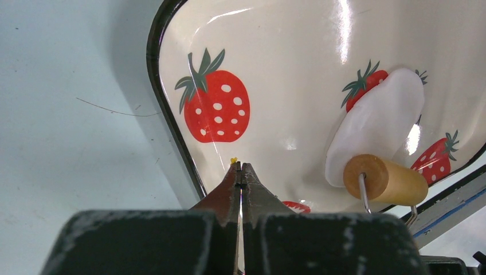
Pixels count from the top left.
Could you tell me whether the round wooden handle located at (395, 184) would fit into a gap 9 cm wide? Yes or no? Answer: Yes
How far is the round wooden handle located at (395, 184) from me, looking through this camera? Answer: About 21.1 cm
